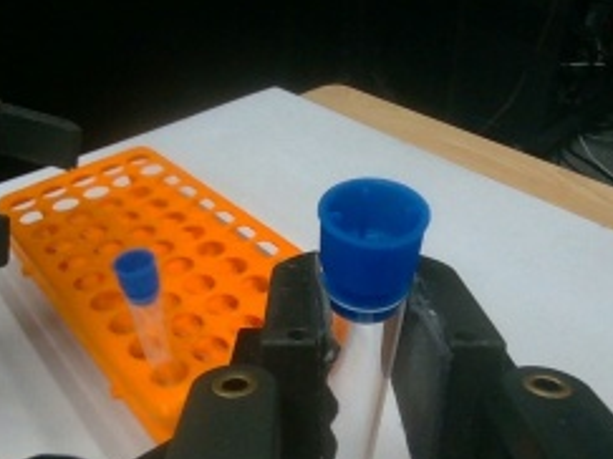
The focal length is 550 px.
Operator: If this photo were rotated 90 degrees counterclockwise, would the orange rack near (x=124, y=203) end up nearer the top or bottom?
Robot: Bottom.
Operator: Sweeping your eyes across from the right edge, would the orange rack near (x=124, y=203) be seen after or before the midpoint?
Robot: After.
